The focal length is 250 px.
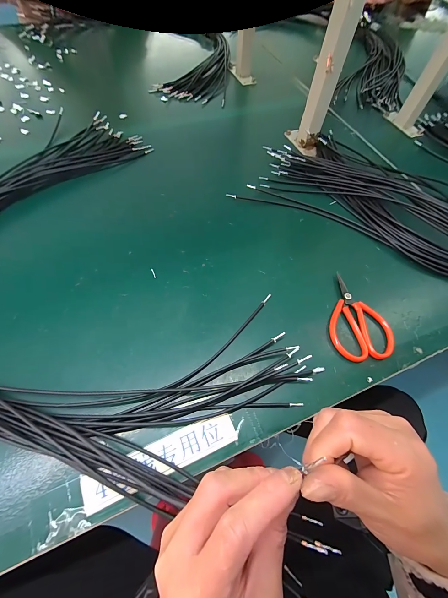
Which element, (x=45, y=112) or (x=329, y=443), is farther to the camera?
(x=45, y=112)

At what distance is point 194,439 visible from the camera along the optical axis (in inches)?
10.35

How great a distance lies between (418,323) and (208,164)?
440 mm

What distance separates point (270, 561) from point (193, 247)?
34.4 cm

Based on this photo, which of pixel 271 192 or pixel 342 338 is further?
pixel 271 192

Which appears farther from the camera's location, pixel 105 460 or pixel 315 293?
pixel 315 293

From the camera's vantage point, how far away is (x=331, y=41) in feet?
1.311

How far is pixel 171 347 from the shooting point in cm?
31.7

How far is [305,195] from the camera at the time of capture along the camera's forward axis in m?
0.463

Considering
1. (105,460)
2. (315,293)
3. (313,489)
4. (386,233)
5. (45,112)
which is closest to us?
(313,489)

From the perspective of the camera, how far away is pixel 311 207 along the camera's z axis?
1.466ft

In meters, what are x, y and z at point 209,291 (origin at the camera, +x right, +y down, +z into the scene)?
(-0.020, -0.010, 0.353)

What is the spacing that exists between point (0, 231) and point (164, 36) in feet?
2.928

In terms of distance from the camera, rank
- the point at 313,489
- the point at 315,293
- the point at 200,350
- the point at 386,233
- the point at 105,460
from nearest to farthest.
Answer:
the point at 313,489 < the point at 105,460 < the point at 200,350 < the point at 315,293 < the point at 386,233

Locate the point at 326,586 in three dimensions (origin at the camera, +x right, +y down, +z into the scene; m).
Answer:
(0.133, 0.373, 0.320)

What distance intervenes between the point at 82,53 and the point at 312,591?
135.5cm

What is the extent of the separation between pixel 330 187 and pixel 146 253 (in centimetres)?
35.2

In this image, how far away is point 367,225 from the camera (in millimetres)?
424

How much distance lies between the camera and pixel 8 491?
0.237 metres

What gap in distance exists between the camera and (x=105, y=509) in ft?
0.767

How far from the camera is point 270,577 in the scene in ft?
0.430

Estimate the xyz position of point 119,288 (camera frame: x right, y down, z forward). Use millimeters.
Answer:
(-142, -14, 350)

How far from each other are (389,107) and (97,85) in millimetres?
913
